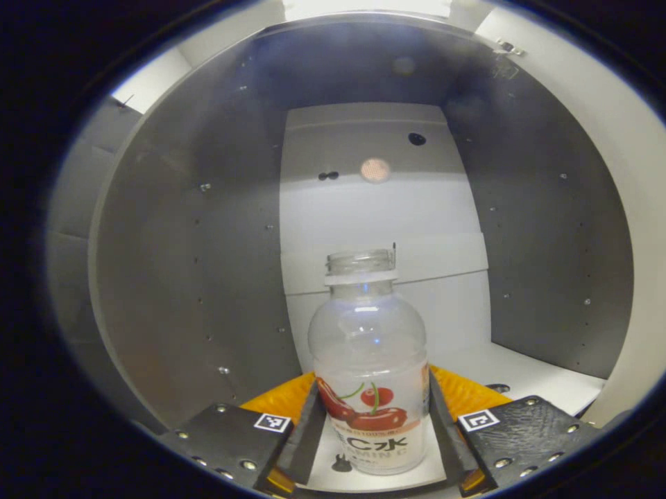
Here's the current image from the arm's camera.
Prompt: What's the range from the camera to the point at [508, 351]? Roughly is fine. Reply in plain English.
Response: Somewhere near 244mm.

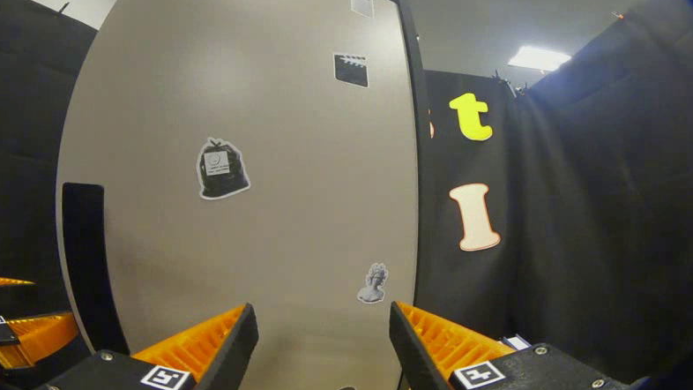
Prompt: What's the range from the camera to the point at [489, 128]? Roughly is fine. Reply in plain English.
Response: Somewhere near 1187mm.

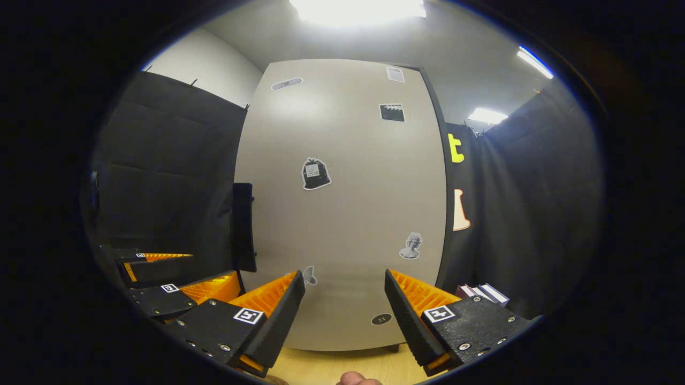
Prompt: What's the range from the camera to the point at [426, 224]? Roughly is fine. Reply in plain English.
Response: Somewhere near 256mm.

